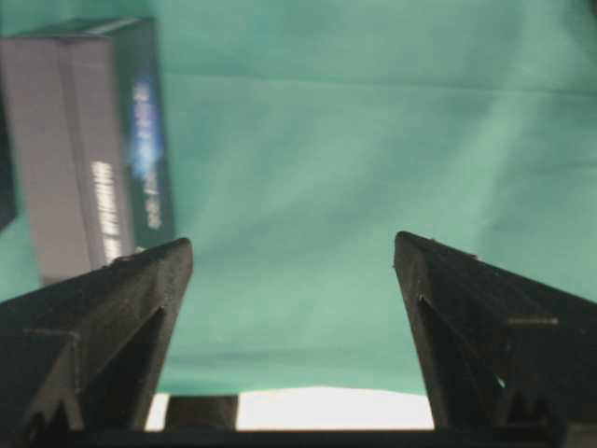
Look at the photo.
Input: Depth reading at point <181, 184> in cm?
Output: 40 cm
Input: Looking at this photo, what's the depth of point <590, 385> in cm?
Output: 8 cm
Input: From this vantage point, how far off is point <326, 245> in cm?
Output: 41 cm
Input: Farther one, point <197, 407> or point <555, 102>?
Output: Point <197, 407>
